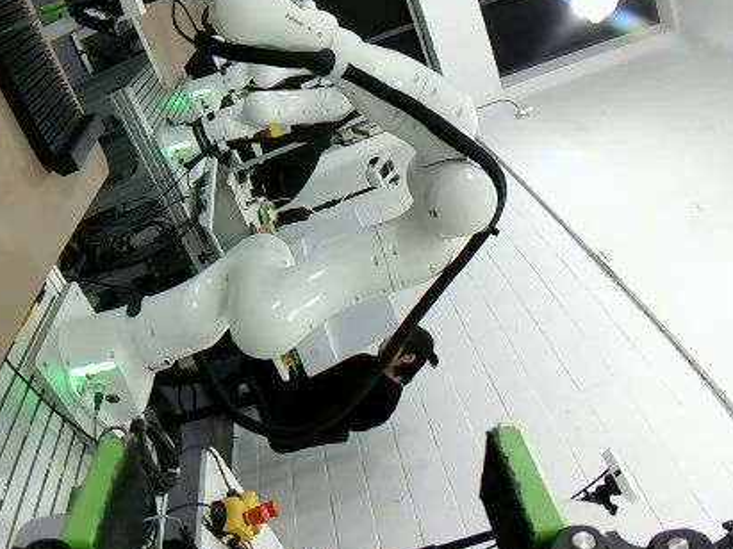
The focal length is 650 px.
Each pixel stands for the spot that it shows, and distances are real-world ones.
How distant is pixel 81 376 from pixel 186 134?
1287 millimetres

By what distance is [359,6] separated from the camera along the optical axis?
4.646 metres

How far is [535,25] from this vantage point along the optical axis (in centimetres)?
474.4

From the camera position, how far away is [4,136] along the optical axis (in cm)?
72.9

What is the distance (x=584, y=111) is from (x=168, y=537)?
4.105 m

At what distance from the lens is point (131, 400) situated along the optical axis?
3.244ft

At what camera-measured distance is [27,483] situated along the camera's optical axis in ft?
2.441

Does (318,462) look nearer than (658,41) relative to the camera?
Yes

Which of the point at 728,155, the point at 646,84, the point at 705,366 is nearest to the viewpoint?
the point at 705,366

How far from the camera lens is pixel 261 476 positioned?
2872 mm

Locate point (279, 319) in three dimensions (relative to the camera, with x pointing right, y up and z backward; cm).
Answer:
(-12.4, -6.5, -90.9)

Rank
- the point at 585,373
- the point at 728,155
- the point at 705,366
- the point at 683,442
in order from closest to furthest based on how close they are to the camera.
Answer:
1. the point at 683,442
2. the point at 705,366
3. the point at 585,373
4. the point at 728,155

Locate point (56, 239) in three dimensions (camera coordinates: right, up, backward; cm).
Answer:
(-41.6, 4.4, -79.3)

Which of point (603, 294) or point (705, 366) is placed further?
point (603, 294)

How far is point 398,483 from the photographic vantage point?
2.550 meters

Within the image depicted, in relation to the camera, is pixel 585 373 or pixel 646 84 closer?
pixel 585 373

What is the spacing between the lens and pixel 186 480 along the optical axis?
1.238 m

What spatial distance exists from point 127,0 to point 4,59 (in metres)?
0.203

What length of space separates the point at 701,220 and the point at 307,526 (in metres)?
2.384

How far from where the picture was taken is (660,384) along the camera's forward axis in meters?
2.378

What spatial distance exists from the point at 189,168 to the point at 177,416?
4.607 feet

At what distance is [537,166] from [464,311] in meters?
1.312

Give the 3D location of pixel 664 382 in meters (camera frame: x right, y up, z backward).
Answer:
(1.202, -0.441, -2.383)
